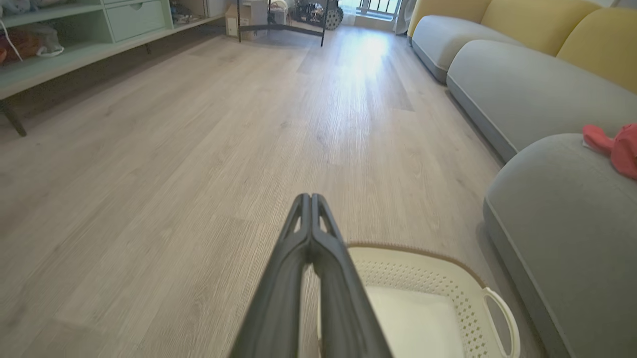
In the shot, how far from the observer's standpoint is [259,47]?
6.269ft

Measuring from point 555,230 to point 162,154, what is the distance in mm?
1072

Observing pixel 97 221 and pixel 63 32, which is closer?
pixel 97 221

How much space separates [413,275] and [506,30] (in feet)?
7.798

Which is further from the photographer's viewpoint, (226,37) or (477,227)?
(226,37)

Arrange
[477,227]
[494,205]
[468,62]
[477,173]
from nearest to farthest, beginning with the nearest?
[494,205] → [477,227] → [477,173] → [468,62]

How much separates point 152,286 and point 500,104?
136.8 cm

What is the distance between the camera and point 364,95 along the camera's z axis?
143.0cm

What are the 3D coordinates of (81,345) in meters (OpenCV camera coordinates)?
(-0.420, 0.314, 0.404)

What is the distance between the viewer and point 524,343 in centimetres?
48.9

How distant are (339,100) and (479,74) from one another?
72.8cm

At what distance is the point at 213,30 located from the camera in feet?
7.193

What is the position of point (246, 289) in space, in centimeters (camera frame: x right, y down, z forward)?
(-15.0, 25.5, 51.7)

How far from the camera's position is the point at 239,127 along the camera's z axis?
100.9 centimetres

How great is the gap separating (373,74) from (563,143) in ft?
4.606

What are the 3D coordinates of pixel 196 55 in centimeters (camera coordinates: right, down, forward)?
(-81.3, -78.4, 163.0)

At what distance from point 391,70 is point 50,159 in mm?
1969

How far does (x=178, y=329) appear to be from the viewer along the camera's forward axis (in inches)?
17.57

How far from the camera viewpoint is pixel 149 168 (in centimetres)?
76.7

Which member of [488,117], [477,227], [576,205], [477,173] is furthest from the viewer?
[488,117]

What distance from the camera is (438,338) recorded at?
43.5cm

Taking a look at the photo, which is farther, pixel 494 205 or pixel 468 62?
pixel 468 62

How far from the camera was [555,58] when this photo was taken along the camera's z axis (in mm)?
1218
